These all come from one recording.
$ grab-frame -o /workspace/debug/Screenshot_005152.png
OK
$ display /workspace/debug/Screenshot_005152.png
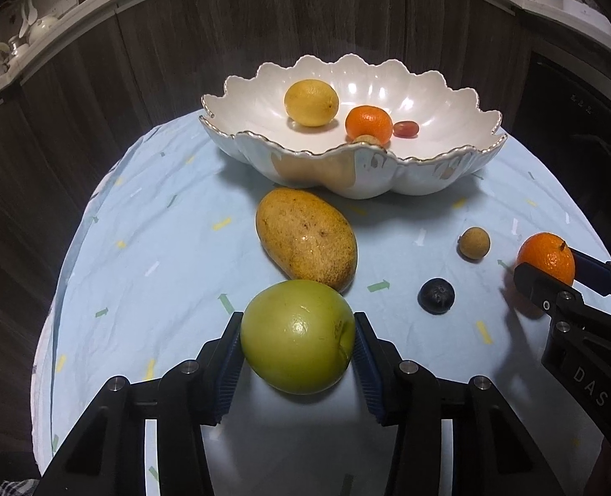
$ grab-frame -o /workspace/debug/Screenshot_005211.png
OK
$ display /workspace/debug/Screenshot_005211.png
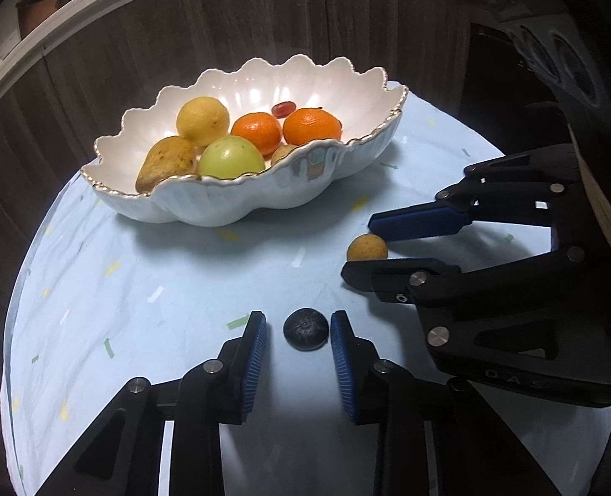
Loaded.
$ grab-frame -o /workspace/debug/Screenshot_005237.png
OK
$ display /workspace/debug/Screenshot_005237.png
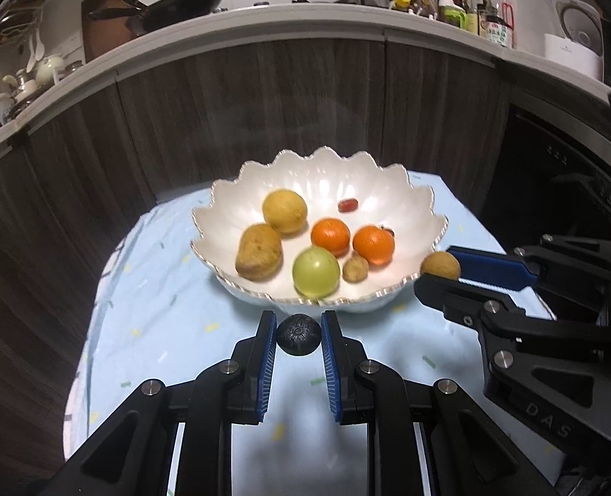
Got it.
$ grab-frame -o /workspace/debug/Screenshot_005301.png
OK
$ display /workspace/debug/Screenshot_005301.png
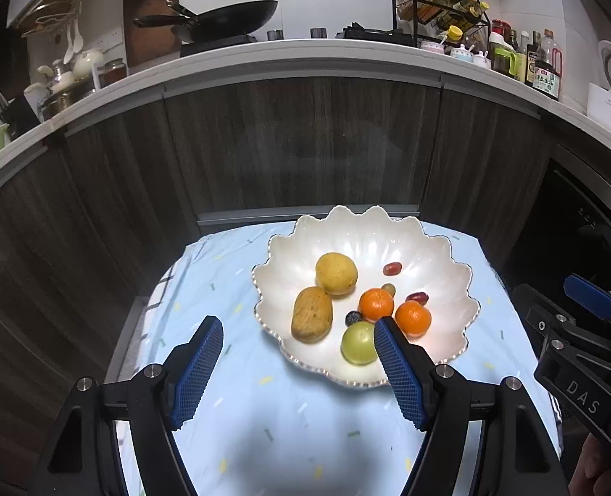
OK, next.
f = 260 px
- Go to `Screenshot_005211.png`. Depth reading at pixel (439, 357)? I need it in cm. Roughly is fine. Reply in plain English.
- It's 6 cm away.
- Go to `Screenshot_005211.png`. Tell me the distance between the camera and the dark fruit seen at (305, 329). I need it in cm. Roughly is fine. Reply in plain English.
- Looks like 11 cm.
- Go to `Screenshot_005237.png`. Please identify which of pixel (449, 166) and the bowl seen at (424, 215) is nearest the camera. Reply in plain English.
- The bowl seen at (424, 215) is closer to the camera.
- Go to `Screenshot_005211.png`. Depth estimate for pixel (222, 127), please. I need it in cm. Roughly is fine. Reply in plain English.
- 22 cm.
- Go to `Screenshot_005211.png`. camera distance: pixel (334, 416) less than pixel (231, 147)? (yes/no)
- yes
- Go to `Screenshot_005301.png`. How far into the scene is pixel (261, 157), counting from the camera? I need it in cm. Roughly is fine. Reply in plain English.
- The depth is 52 cm.
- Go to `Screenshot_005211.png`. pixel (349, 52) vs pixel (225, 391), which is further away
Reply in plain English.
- Pixel (349, 52) is further.
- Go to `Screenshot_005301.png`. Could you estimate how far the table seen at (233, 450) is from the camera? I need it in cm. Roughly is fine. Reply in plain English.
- The depth is 20 cm.
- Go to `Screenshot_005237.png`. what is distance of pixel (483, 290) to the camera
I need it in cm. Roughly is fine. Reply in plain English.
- Somewhere near 9 cm.
